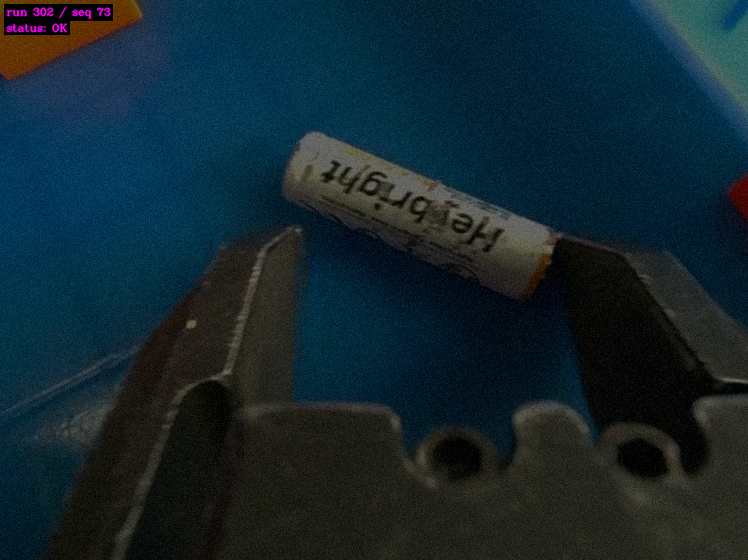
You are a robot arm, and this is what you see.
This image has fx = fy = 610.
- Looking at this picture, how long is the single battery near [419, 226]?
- Roughly 4.9 centimetres.
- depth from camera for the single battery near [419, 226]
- Roughly 10.4 centimetres.
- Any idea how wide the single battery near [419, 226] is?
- Roughly 1.3 centimetres.
